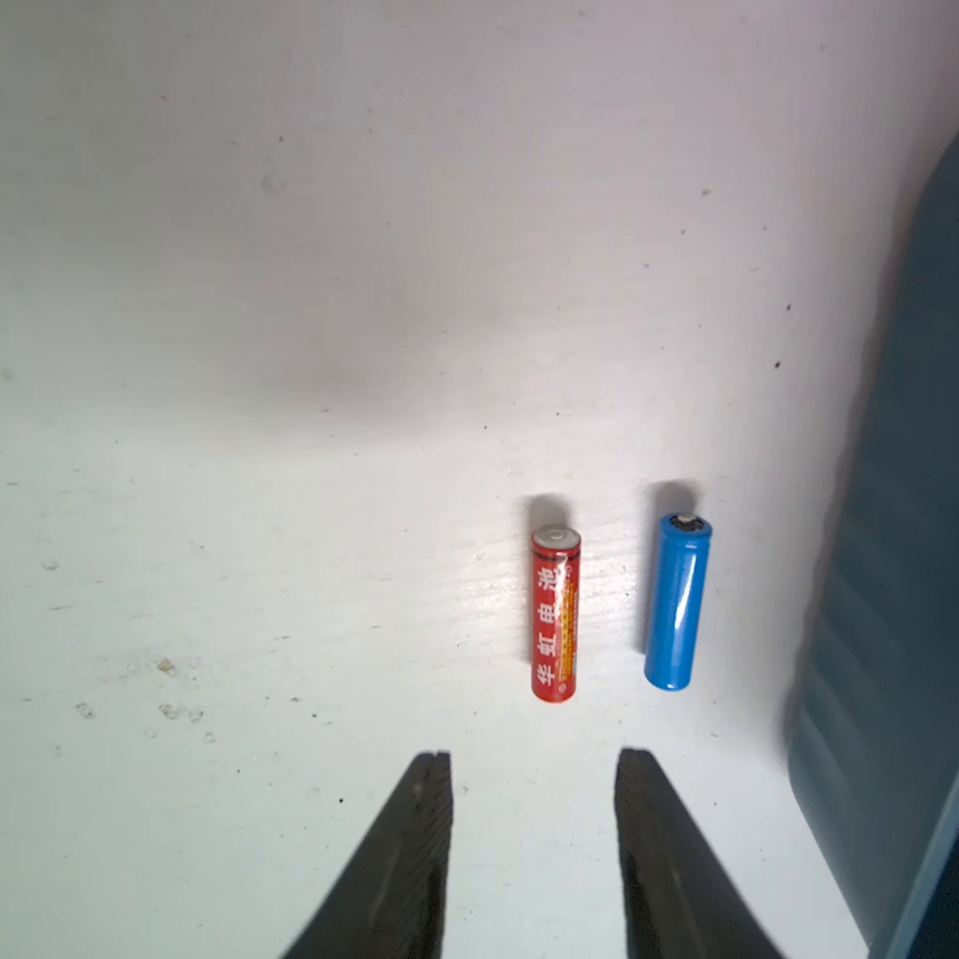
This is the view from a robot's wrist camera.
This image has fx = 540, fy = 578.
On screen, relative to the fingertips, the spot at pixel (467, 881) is lower.
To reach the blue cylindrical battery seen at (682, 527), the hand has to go right.
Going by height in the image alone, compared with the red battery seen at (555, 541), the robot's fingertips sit lower.
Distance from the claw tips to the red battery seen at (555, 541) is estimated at 2.1 in.
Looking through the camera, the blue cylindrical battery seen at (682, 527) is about 5.6 in away.
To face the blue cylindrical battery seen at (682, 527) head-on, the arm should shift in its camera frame up.
